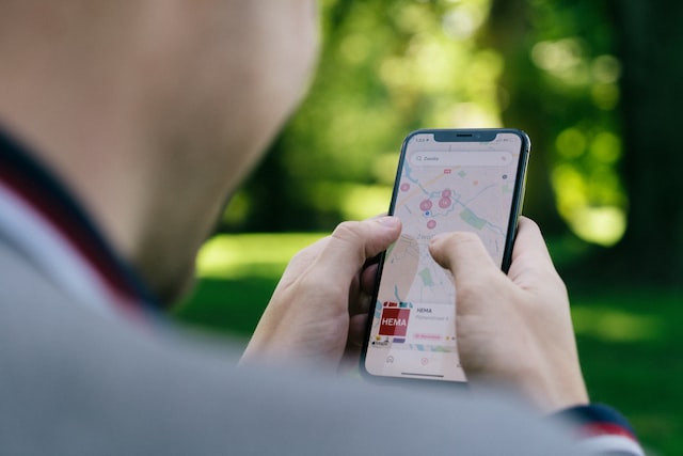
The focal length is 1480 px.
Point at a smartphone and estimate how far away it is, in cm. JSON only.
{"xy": [427, 211], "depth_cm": 82.6}
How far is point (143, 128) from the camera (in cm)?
49.1
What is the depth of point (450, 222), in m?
0.820
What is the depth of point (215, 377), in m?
0.449
